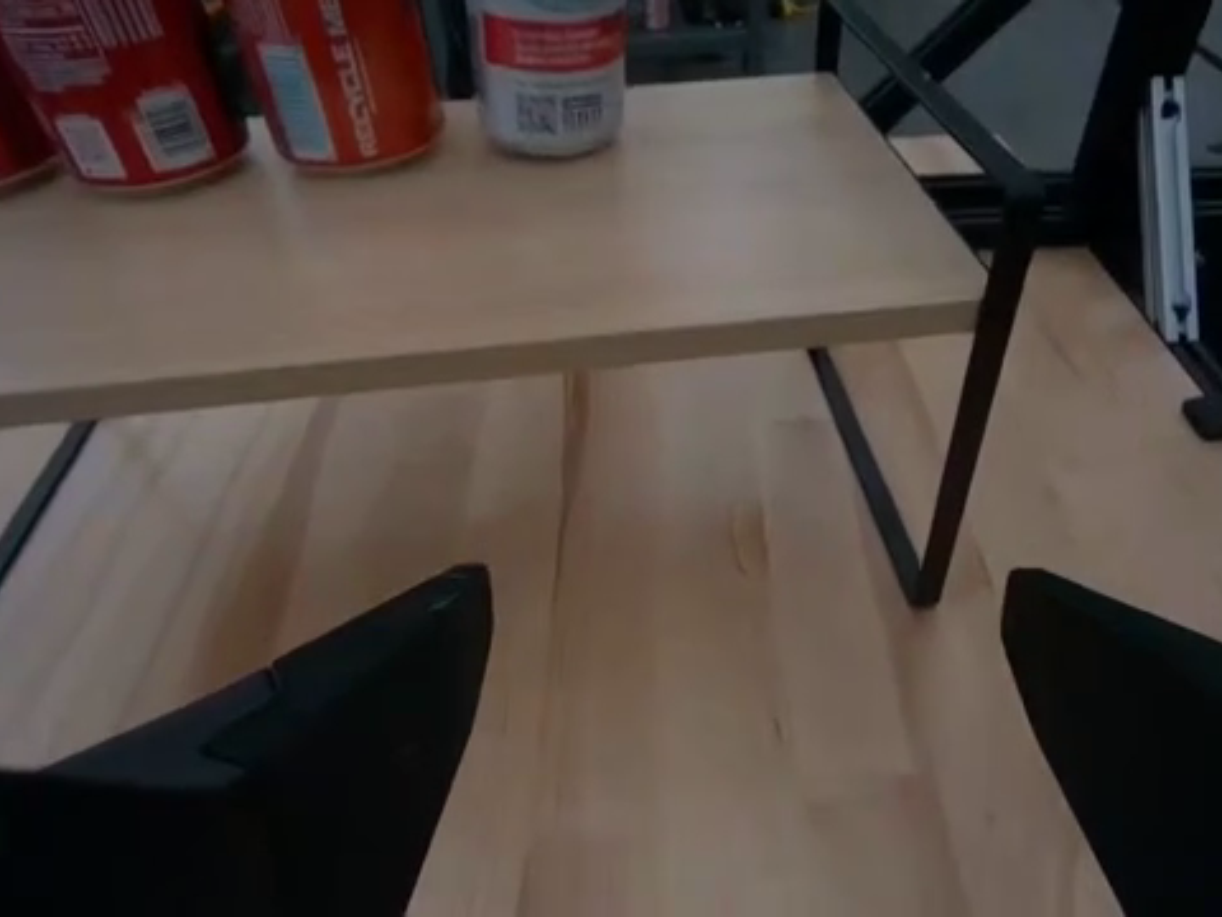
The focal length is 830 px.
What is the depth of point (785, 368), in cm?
45.8
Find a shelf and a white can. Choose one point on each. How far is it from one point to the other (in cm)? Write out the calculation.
Shelf: pixel (370, 281), depth ≈ 25.8 cm
White can: pixel (553, 42), depth ≈ 28.7 cm
Difference across the image ≈ 10.5 cm
Depth difference = 28.7 − 25.8 = 2.9 cm
Straight-line distance = √(difference across the image² + depth difference²) = √(10.5² + 2.9²) = 10.9 cm
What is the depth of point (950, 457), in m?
0.281
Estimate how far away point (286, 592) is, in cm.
35.2
